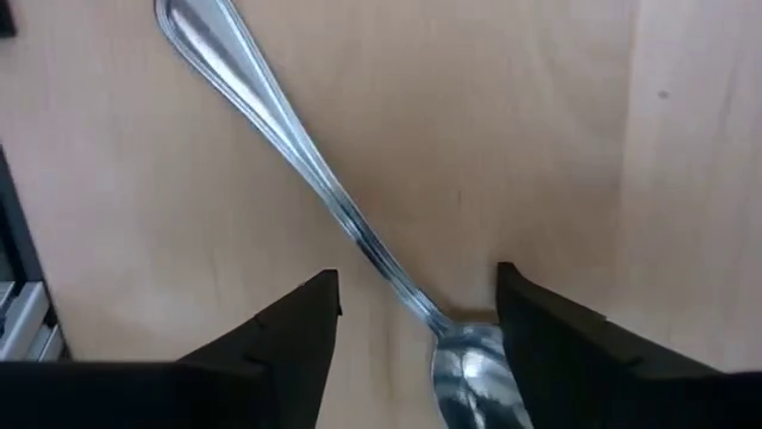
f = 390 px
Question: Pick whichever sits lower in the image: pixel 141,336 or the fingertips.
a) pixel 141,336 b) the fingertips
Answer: a) pixel 141,336

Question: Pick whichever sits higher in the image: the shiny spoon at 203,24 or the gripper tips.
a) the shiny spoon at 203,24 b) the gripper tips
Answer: a) the shiny spoon at 203,24

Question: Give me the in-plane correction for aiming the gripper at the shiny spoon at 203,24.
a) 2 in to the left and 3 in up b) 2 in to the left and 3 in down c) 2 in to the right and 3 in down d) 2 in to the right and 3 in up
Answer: a) 2 in to the left and 3 in up

